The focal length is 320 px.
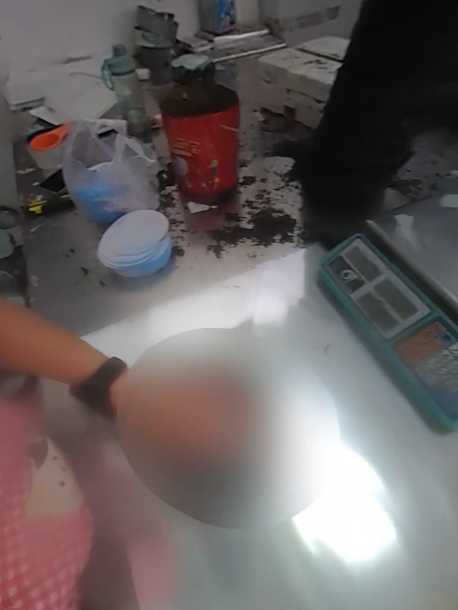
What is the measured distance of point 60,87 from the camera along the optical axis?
112.4 centimetres

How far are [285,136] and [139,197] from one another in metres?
0.484

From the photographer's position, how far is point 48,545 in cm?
23.0

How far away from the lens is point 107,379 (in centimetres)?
37.9

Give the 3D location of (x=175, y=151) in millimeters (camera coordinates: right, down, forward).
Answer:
(-116, -335, 699)

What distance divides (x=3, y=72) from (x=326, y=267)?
1.427 meters

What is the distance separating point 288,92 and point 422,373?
821 mm

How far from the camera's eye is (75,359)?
1.215ft

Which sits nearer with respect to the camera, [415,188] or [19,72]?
[415,188]

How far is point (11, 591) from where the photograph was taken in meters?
0.191

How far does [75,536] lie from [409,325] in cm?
47.3

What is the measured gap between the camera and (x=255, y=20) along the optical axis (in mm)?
1382

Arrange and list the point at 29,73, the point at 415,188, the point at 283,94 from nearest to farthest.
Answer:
the point at 415,188 → the point at 283,94 → the point at 29,73

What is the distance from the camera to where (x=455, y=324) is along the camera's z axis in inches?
17.31

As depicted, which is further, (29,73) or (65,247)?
(29,73)

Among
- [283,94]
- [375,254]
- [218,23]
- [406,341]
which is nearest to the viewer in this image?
[406,341]

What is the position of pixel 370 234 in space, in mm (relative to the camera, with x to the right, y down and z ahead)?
(239, -118, 539)

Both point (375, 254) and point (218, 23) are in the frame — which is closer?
point (375, 254)

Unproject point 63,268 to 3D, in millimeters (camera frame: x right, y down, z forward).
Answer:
(-353, -77, 681)

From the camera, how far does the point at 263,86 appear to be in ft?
3.125

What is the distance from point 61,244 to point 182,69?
825 mm

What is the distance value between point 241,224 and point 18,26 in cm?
118.9

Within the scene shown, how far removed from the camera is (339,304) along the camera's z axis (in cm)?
54.3
